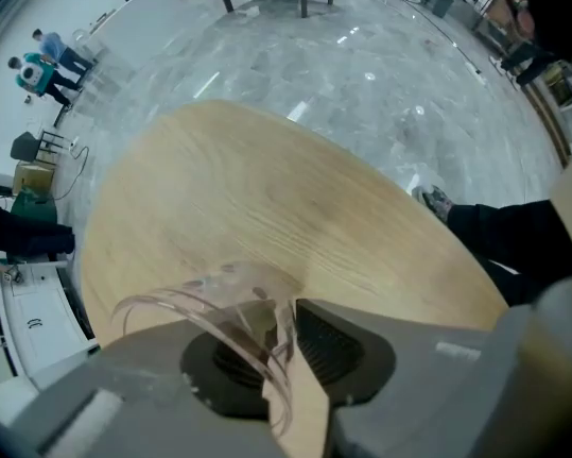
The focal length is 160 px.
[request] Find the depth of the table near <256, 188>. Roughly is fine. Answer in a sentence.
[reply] The distance from the camera to the table near <256, 188> is 120 mm.
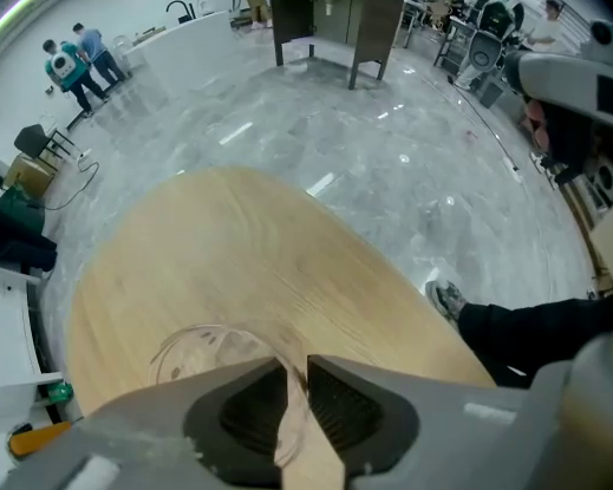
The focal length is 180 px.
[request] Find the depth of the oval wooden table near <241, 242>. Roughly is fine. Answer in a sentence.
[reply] The distance from the camera to the oval wooden table near <241, 242> is 169 mm.
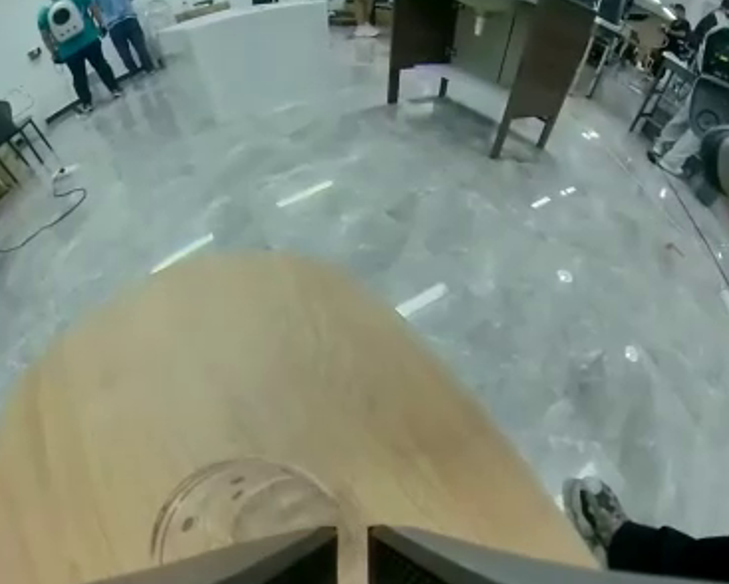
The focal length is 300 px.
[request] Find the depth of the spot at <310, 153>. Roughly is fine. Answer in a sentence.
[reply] The distance from the camera to the spot at <310, 153> is 1286 mm.
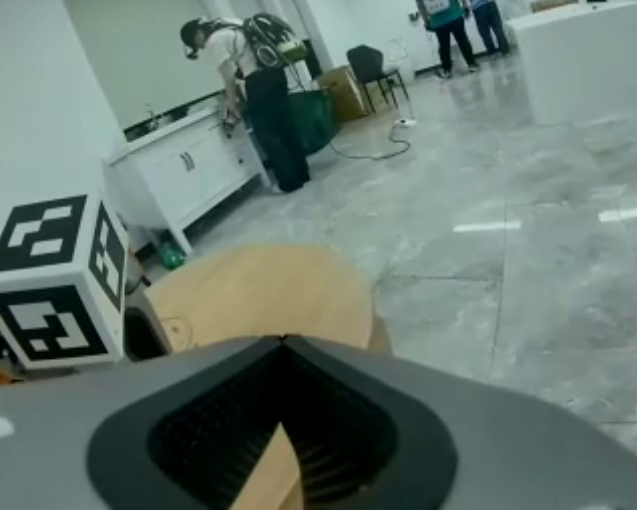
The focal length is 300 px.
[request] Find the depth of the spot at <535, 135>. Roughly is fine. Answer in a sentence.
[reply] The distance from the camera to the spot at <535, 135> is 1360 mm.
